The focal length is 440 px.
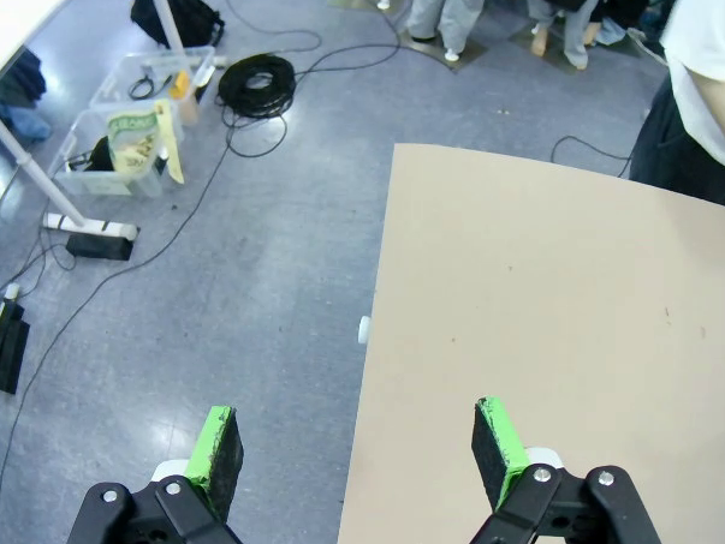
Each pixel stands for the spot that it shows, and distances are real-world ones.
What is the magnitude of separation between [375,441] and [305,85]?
1.800 metres

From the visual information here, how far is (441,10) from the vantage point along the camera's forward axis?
1.752 metres

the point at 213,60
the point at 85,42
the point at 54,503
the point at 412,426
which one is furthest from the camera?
the point at 85,42

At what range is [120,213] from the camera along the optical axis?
63.44 inches

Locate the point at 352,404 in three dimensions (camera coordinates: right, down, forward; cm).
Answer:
(-2.9, 39.6, 126.7)

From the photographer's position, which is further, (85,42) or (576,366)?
(85,42)

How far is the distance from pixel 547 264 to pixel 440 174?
0.496ft

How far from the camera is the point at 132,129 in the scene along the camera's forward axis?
4.729ft

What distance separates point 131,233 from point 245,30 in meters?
1.306

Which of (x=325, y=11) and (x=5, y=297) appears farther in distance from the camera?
(x=325, y=11)

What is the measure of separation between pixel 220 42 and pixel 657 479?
2.479 m

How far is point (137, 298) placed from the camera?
145.1 cm

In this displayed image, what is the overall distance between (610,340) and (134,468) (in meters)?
1.421

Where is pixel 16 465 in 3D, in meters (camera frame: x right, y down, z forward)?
(-1.368, 0.749, 1.198)

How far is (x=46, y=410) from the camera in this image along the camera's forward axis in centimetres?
129.2

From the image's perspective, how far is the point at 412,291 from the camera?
0.410m

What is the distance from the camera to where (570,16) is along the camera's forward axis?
5.696 ft

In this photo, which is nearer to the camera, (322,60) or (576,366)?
(576,366)

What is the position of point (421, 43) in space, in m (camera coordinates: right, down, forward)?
(0.287, -1.125, 1.933)

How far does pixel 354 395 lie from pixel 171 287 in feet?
2.471

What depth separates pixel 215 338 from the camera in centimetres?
137.3

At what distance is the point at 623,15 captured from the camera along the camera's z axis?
1.843 metres

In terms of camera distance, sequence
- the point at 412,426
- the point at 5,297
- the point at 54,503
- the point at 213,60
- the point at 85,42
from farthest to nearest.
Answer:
the point at 85,42 > the point at 213,60 > the point at 5,297 > the point at 54,503 > the point at 412,426
